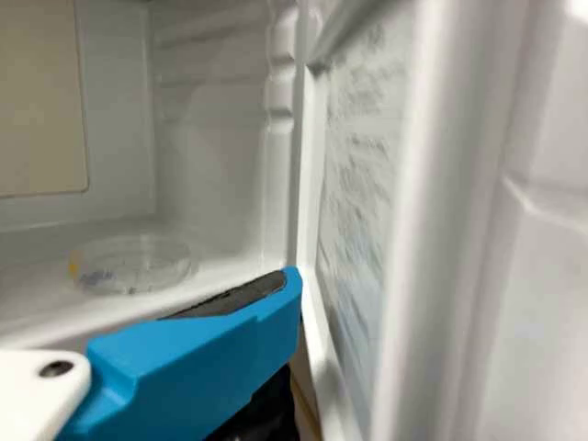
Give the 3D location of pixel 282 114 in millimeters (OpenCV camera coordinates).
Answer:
(-9, -85, 334)

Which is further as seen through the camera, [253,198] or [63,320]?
[253,198]

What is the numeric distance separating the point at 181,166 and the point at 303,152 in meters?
0.18

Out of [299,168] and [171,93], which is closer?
[299,168]

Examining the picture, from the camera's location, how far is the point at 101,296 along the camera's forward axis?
0.30 metres

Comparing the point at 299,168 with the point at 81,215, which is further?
the point at 81,215

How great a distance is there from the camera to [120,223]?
45.8 centimetres

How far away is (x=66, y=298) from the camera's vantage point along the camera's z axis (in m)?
0.29

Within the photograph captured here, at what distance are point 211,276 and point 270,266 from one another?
5.0 centimetres

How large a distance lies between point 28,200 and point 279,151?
0.914 ft

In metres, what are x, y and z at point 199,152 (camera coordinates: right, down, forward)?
(-0.095, -0.067, 0.418)

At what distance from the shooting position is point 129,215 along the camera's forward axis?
1.578 ft

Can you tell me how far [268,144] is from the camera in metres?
0.35

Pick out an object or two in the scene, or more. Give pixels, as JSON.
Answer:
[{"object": "petri dish", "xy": [133, 264]}]

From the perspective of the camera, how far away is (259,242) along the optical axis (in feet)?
1.22

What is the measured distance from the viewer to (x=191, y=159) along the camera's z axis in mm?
428

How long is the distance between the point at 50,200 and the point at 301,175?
290 millimetres

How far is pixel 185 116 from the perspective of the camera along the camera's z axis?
430 mm
